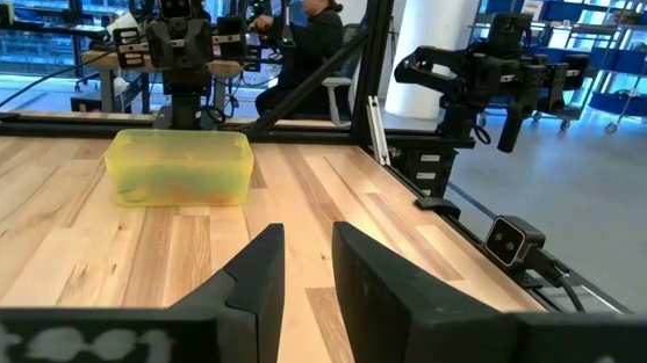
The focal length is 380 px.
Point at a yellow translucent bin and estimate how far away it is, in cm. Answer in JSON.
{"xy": [173, 166], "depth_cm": 46.7}
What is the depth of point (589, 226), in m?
2.38
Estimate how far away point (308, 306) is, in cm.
34.3
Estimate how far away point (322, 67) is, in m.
0.74
